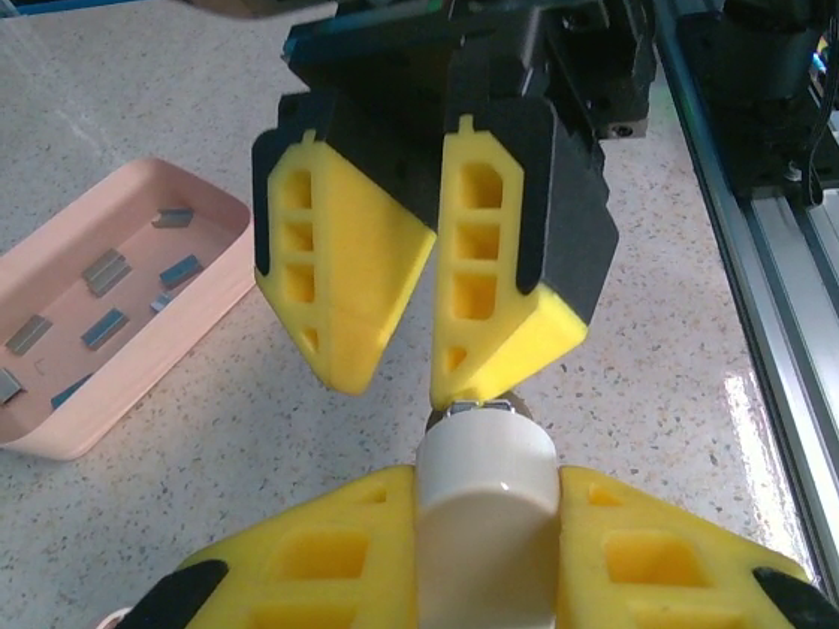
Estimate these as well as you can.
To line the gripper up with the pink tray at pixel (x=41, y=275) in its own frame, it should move 29.0 centimeters to the left and 8.8 centimeters down.
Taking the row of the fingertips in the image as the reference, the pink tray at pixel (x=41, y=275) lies above it.
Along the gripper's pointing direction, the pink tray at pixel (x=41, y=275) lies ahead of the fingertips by 26.5 centimeters.
